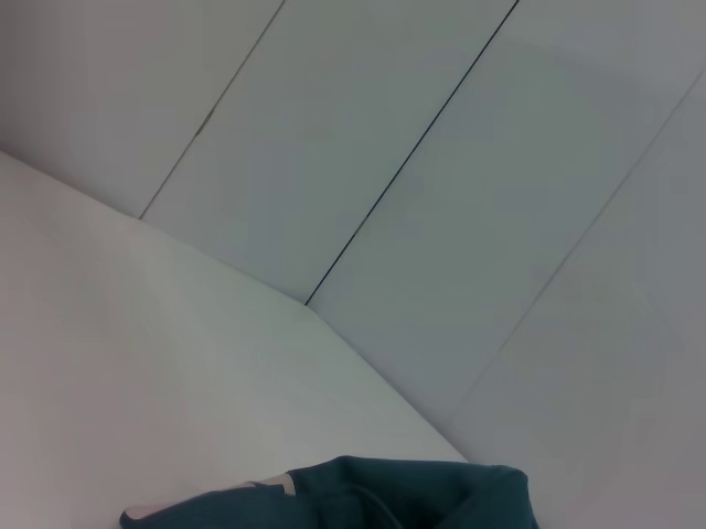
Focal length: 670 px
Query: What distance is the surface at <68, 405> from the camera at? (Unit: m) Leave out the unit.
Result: 0.397
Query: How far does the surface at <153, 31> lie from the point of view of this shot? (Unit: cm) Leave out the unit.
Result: 90.0
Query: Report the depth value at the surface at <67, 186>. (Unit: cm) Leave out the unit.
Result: 90.6
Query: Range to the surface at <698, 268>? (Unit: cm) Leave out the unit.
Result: 87.3
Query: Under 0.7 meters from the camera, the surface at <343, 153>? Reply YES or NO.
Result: NO
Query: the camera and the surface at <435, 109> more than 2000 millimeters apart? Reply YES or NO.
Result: NO
